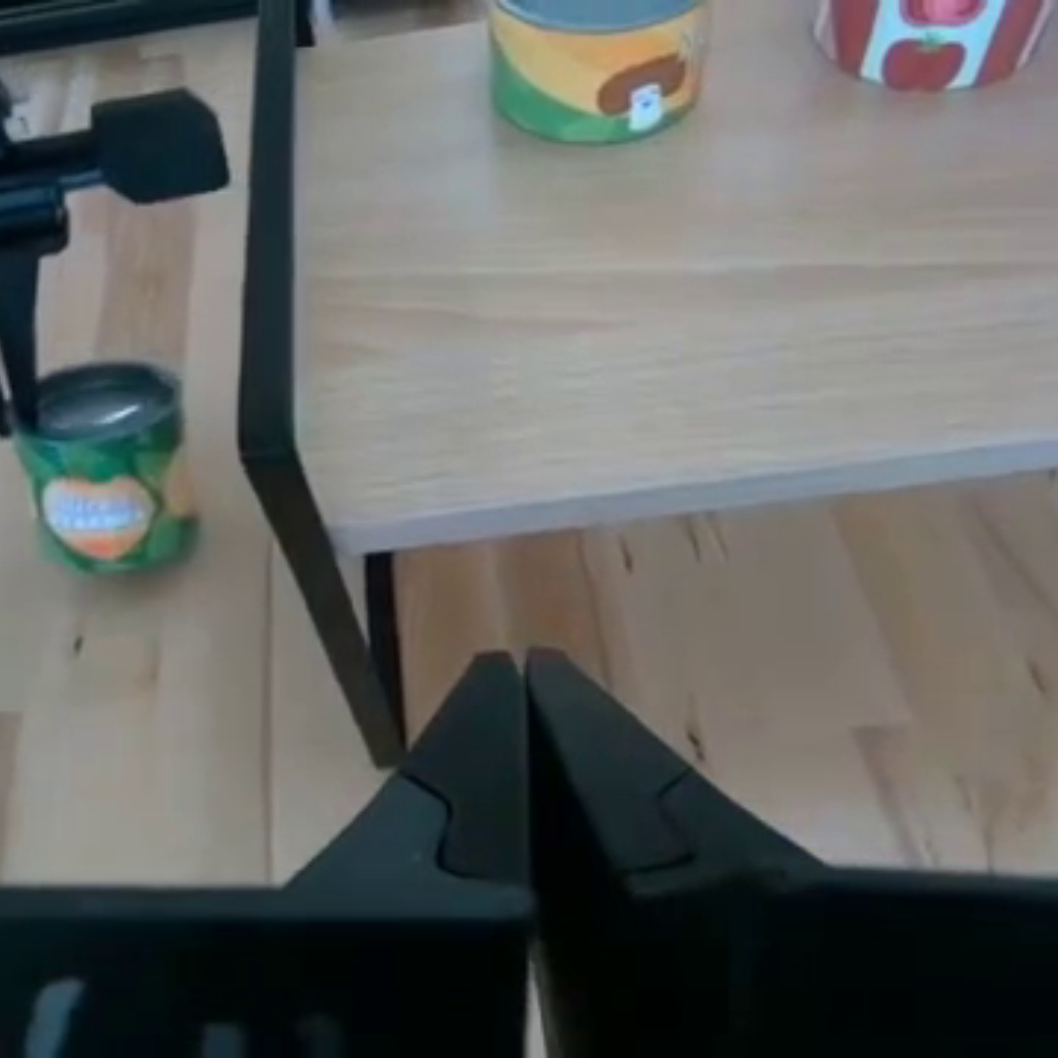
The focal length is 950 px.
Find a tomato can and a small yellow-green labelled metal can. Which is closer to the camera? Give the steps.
Tomato can: at (924, 45), depth ≈ 26.3 cm
Small yellow-green labelled metal can: at (101, 445), depth ≈ 33.8 cm
Compare the depths: 26.3 < 33.8
Closer to the camera: tomato can
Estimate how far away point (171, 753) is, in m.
0.344
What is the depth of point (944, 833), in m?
0.299
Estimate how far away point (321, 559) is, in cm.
21.5
